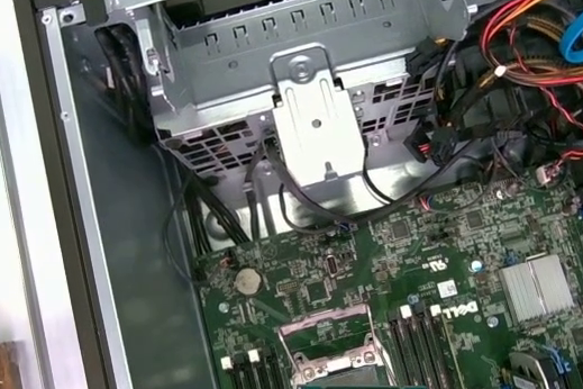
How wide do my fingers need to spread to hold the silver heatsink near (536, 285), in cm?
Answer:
4.6 cm
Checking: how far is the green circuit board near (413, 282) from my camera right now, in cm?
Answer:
34.1 cm
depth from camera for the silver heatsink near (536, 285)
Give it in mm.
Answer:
332 mm
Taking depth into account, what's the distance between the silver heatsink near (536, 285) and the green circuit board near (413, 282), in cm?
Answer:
9.1 cm
